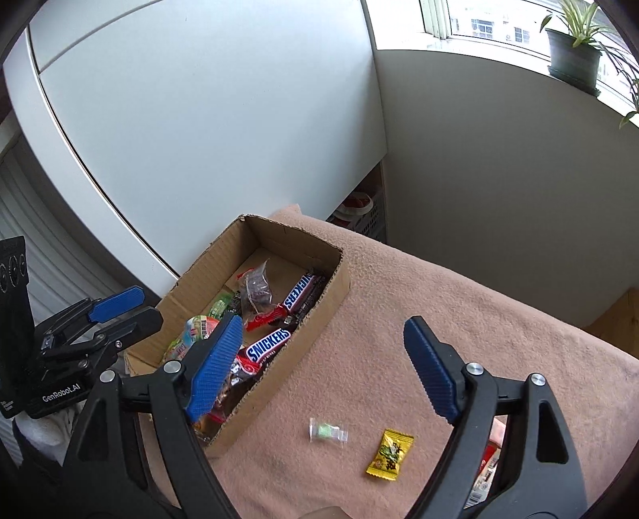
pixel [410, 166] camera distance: 65 cm
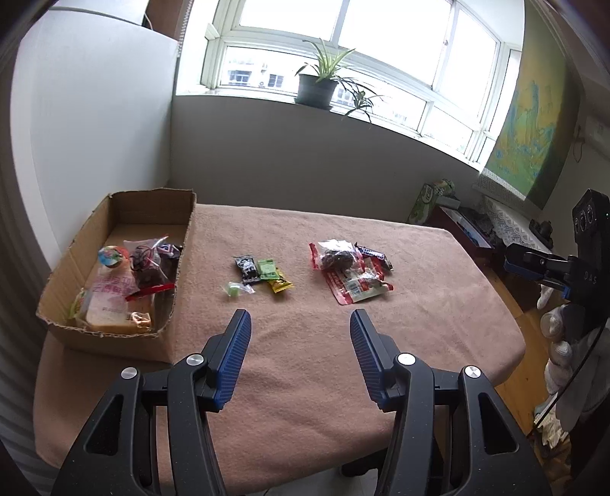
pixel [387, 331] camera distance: 29 cm
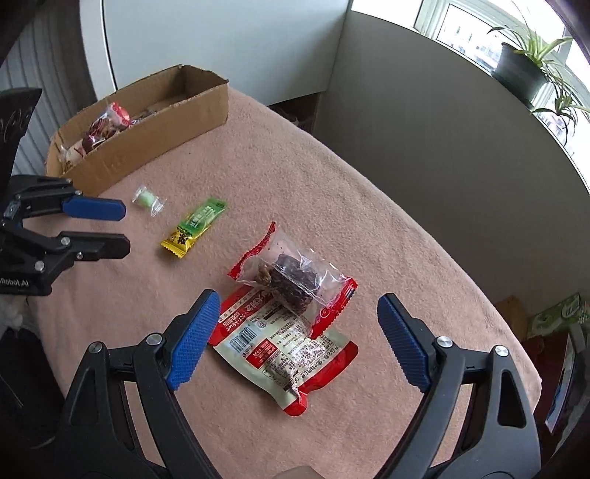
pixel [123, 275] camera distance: 16 cm
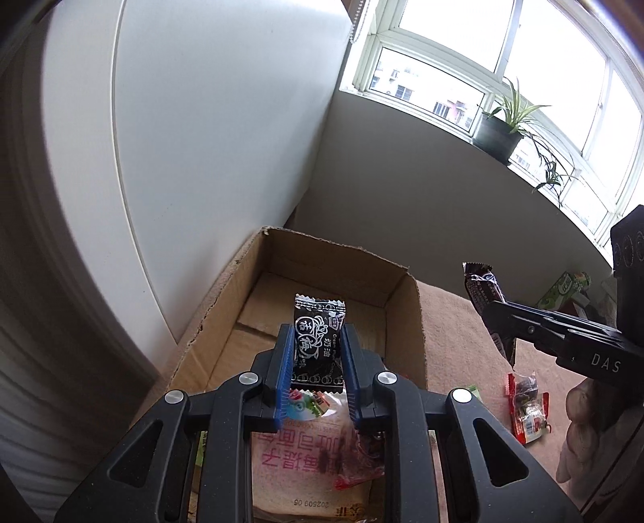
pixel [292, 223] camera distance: 82 cm
